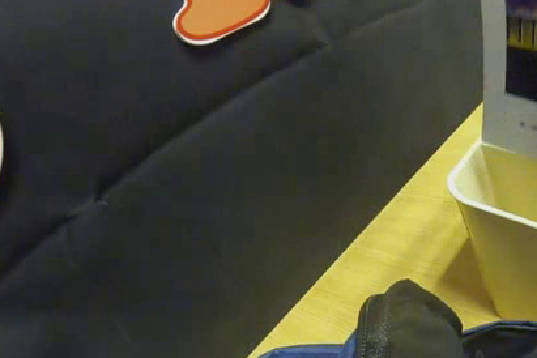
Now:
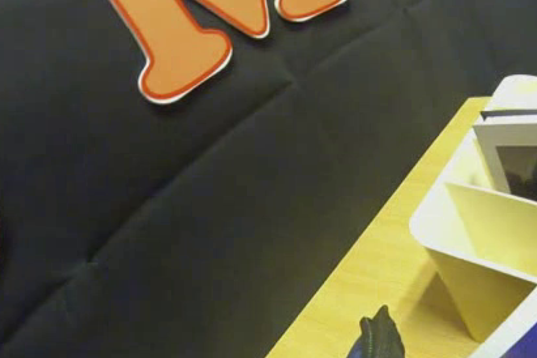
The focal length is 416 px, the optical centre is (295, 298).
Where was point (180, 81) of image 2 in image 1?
[216, 25]
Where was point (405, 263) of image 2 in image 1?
[427, 239]
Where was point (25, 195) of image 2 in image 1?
[39, 122]
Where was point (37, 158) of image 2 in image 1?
[58, 86]
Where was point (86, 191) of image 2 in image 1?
[105, 125]
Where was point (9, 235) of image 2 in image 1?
[16, 165]
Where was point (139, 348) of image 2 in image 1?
[140, 304]
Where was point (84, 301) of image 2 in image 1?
[87, 244]
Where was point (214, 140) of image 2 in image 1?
[244, 90]
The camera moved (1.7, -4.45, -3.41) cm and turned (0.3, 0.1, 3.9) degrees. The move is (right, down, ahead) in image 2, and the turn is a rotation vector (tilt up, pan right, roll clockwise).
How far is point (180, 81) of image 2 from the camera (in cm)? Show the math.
Match in image 1: (216, 25)
Lens distortion: too large to triangulate
Estimated depth ≈ 35.3 cm
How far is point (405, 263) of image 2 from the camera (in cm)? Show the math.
Match in image 1: (427, 239)
Lens distortion: too large to triangulate
Estimated depth ≈ 59.2 cm
